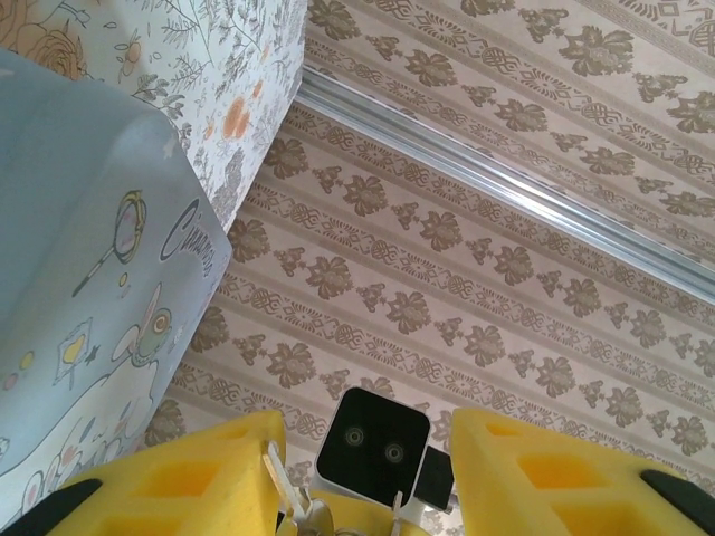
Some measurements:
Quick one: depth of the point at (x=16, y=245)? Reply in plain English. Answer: The z-distance from the camera to the point at (x=16, y=245) is 73 millimetres.
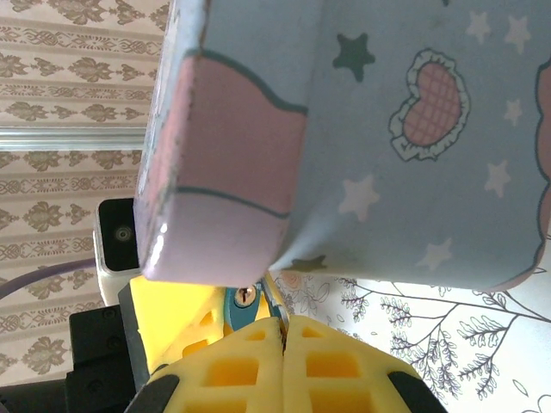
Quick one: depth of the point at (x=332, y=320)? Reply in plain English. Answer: The z-distance from the camera to the point at (x=332, y=320) is 199 millimetres.
